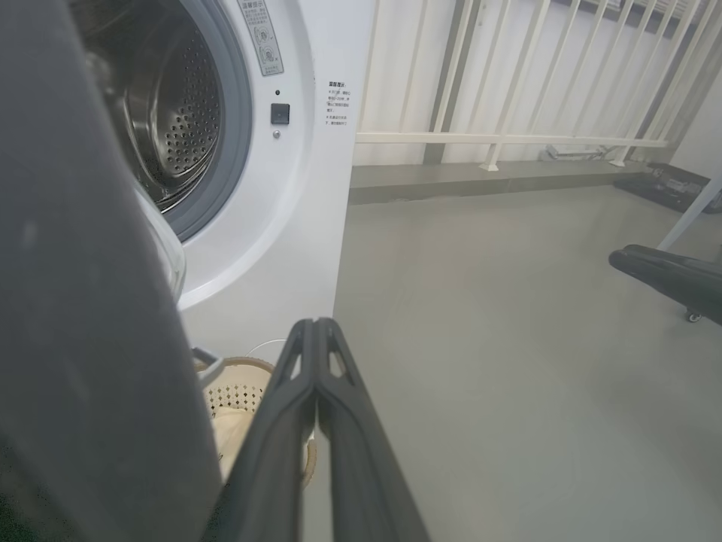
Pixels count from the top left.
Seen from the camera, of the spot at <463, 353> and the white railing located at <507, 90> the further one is the white railing located at <507, 90>.
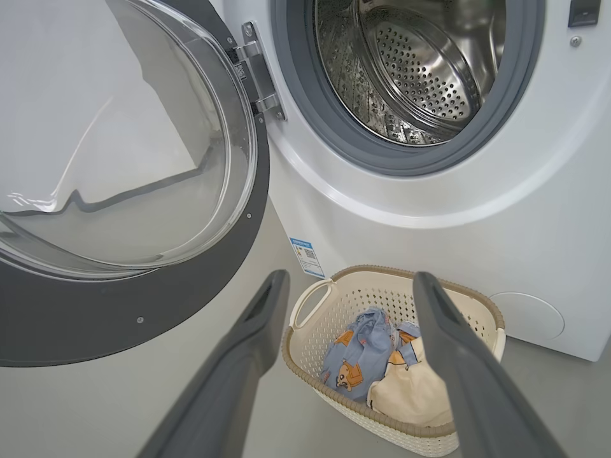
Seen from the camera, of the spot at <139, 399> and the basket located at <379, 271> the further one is the spot at <139, 399>.
